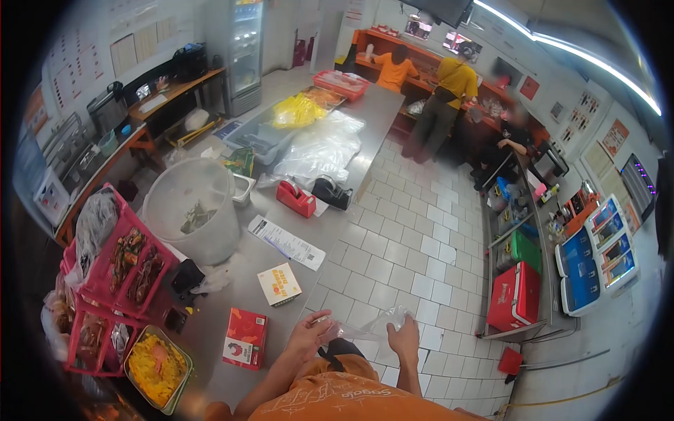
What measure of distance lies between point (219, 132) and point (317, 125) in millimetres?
622

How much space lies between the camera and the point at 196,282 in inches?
23.39

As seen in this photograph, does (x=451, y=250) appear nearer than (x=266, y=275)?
No

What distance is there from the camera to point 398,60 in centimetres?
208.1

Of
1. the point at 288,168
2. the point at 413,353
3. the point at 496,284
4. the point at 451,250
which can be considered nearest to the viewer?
the point at 413,353

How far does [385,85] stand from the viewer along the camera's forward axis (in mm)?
2220

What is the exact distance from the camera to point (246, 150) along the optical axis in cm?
84.0

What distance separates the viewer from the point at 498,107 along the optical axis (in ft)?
7.640

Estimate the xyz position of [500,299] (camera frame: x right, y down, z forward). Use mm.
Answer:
(1285, 765, 1290)

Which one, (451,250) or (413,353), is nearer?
(413,353)

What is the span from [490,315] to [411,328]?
4.851 feet

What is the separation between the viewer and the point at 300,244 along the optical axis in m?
0.753

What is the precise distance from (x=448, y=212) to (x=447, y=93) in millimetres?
1271

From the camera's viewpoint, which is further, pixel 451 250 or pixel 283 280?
pixel 451 250

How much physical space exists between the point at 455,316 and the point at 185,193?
200.4cm

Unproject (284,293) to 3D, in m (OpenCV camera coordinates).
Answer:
(-0.175, 0.265, 0.598)

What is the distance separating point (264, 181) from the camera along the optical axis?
0.873 metres

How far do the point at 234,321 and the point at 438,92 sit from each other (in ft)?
7.863

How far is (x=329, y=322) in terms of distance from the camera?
0.430 meters

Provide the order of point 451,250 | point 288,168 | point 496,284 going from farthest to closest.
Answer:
point 451,250
point 496,284
point 288,168

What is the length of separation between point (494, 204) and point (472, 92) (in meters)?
1.316

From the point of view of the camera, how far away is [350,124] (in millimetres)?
1198

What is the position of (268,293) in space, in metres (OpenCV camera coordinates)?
(-0.223, 0.264, 0.588)
